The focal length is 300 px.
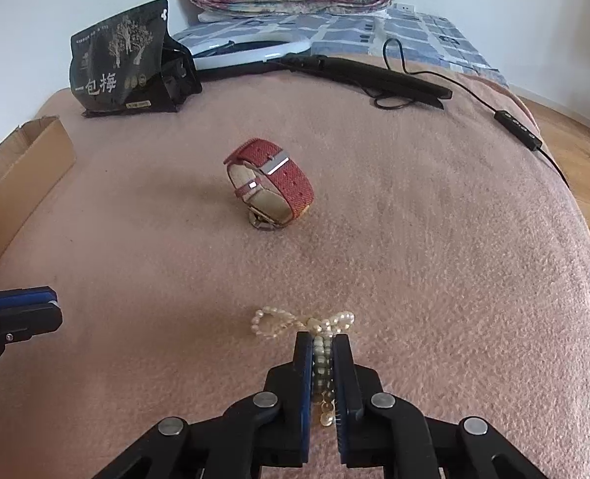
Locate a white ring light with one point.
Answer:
(250,49)

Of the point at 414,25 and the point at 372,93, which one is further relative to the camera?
the point at 414,25

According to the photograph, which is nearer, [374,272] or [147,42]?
[374,272]

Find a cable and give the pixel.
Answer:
(385,54)

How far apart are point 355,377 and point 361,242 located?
4.25 inches

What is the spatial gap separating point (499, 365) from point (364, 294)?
0.088m

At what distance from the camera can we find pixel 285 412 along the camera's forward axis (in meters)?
0.074

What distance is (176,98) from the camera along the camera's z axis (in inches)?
13.24

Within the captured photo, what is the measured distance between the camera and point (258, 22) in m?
0.749

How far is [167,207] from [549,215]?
0.314m

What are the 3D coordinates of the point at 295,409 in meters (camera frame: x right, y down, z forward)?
(0.000, 0.047, 0.075)

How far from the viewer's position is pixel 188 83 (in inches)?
13.72

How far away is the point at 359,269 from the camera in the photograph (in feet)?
0.563

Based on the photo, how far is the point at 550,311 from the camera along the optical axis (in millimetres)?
140

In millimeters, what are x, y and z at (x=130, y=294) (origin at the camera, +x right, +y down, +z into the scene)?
(-106, 33, 172)

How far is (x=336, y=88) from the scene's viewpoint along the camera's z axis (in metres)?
0.339

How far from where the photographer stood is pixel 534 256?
166 millimetres

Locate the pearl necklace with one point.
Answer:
[309,325]

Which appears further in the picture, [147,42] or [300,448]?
[147,42]

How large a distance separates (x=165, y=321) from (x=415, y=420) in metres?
0.143

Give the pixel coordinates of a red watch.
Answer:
(272, 183)
